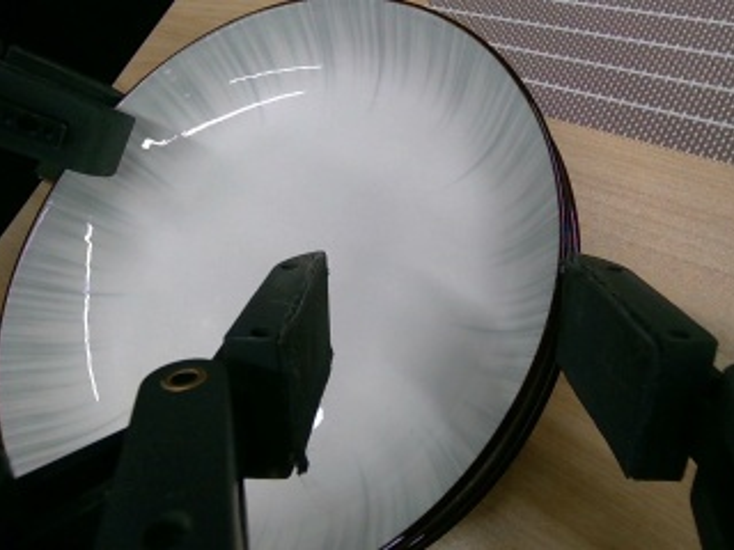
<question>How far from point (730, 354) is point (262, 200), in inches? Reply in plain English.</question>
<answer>The 3D distance between point (262, 200) and point (730, 354) comes to 6.4 inches.</answer>
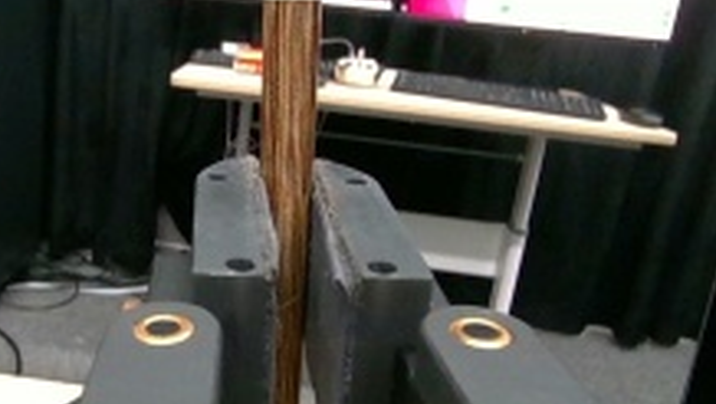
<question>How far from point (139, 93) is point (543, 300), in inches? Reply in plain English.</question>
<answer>The 3D distance between point (543, 300) and point (139, 93) comes to 52.7 inches.</answer>
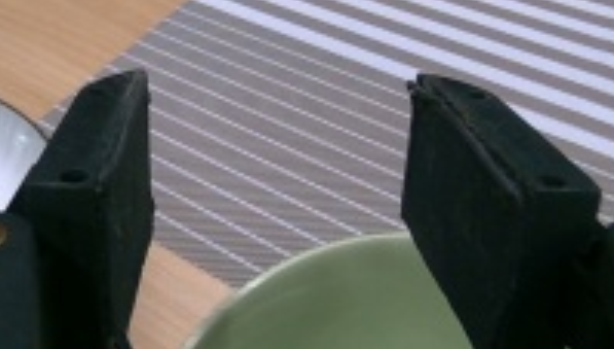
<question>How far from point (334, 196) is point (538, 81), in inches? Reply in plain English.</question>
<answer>The 3D distance between point (538, 81) and point (334, 196) comes to 5.3 inches.</answer>
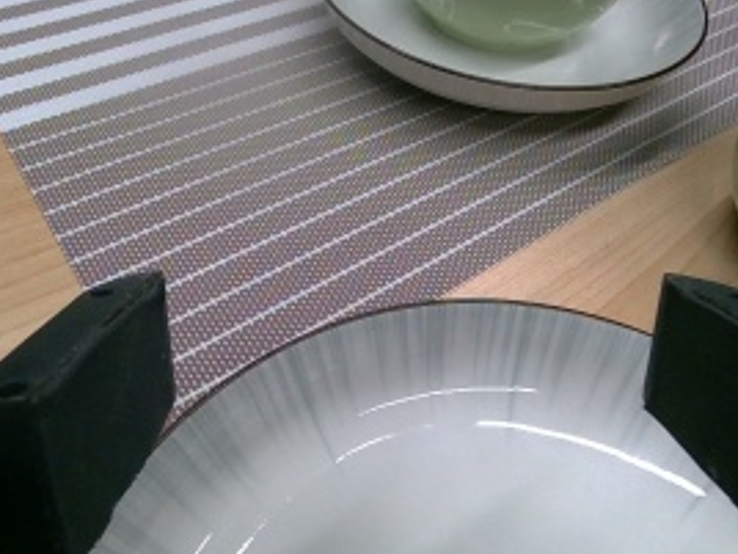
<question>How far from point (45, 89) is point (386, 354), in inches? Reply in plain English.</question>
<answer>The 3D distance between point (386, 354) and point (45, 89) comes to 7.6 inches.</answer>
